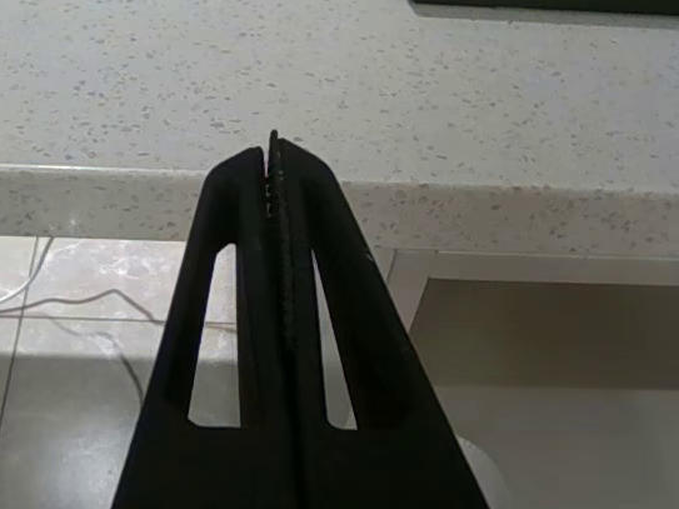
Q1. Ranking point column 667, row 375 and point column 38, row 362 by distance from the camera, which comes out farther? Tell me briefly.
A1. Probably point column 38, row 362.

Q2. Between point column 647, row 480 and point column 443, row 71, what's closest to the camera? Tell me briefly.
A2. Point column 443, row 71 is nearer.

Q3. Distance of point column 664, row 116 from the lens, in centimetres? Tell me briefly.
A3. I'd estimate 37.8cm.

Q4. Depth estimate for point column 437, row 246, please. In centimetres, please. Tell me briefly.
A4. About 34.1cm.

Q5. Quick one: depth of point column 233, row 23, in centimetres? Tell me briefly.
A5. Maybe 38.8cm.

